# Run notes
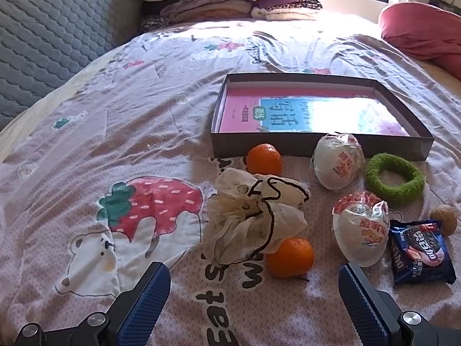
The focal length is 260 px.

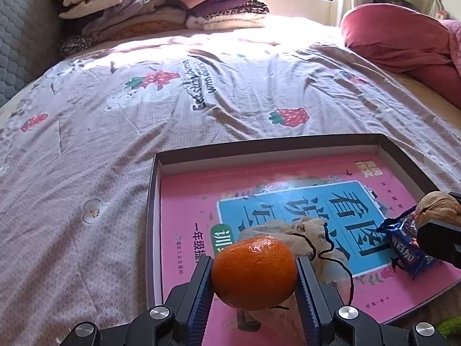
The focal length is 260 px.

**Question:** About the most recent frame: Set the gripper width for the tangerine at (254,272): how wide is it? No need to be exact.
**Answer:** 0.04 m

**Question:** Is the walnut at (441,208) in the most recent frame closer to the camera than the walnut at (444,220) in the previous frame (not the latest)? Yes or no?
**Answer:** Yes

